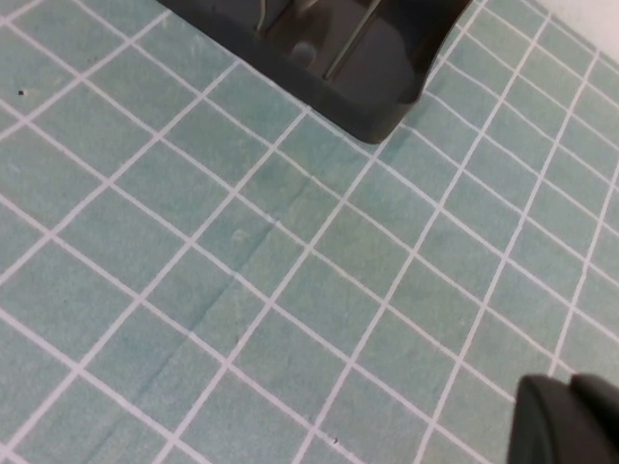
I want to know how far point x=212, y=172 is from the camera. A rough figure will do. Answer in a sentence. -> It's about 35 cm away.
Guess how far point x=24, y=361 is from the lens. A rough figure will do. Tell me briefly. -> 27 cm or so.
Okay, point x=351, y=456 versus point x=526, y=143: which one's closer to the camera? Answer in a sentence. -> That would be point x=351, y=456.
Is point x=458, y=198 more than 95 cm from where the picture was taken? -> no
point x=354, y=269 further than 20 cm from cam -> yes
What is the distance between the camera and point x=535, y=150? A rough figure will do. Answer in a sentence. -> Point x=535, y=150 sits about 46 cm away.
